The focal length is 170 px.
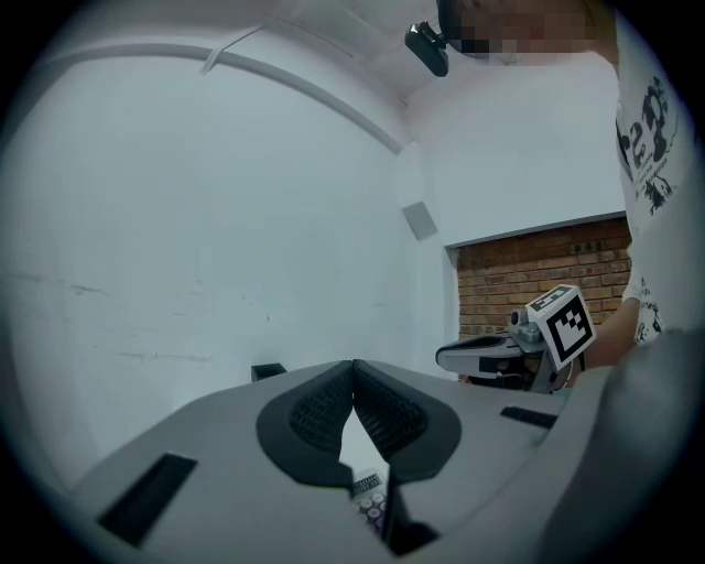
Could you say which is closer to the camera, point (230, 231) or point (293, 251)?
point (230, 231)

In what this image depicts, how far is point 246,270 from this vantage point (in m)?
0.45

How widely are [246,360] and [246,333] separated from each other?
0.279 ft

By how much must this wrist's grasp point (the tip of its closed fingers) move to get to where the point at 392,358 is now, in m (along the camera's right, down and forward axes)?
(0.199, 0.356, 0.710)

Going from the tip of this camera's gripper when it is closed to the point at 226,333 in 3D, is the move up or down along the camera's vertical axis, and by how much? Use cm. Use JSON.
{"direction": "down", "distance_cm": 9.6}

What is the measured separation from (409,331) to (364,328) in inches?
14.23

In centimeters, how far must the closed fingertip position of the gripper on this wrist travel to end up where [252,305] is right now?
46.4

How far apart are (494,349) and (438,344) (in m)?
0.89

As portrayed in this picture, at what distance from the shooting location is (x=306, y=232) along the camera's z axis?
58.9cm

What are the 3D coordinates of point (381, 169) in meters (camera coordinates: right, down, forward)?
(0.180, -0.719, 0.939)

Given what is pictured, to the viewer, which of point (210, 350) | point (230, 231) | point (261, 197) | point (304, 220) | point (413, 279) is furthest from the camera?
point (413, 279)

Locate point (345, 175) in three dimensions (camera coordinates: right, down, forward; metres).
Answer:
(-0.040, -0.521, 0.738)

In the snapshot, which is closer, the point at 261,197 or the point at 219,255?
the point at 219,255

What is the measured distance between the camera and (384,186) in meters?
0.93

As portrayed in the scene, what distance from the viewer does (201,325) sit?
35.7 cm

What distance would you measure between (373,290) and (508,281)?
0.86 metres

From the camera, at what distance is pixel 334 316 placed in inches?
24.73

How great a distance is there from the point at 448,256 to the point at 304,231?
94.5cm

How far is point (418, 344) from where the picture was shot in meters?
1.00

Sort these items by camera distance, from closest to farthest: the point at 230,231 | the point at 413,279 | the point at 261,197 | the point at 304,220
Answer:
the point at 230,231
the point at 261,197
the point at 304,220
the point at 413,279

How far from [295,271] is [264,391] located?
1.702ft

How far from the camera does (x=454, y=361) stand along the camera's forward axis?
0.598 feet

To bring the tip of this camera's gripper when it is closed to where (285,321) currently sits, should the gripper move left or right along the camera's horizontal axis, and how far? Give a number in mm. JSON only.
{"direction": "left", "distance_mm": 228}

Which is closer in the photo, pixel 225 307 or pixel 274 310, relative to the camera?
pixel 225 307

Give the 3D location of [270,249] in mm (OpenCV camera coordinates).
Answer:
(-269, -103, 501)

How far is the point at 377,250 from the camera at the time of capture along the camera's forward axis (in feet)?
2.69

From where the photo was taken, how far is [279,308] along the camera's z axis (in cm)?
50.2
